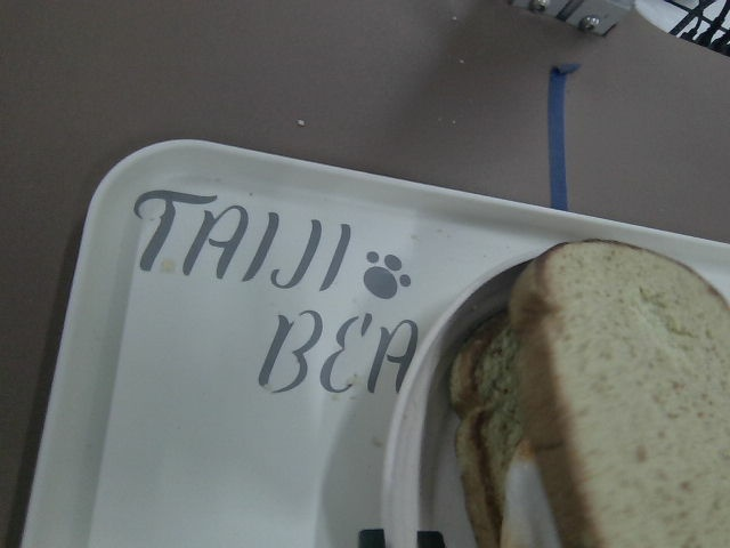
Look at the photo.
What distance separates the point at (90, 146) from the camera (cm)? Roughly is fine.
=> around 19 centimeters
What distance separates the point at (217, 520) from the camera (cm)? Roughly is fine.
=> around 17 centimeters
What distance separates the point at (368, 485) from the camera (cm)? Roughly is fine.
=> around 19 centimeters
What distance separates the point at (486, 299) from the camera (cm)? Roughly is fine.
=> around 20 centimeters
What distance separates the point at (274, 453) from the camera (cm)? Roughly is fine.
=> around 18 centimeters
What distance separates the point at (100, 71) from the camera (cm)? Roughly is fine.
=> around 20 centimeters
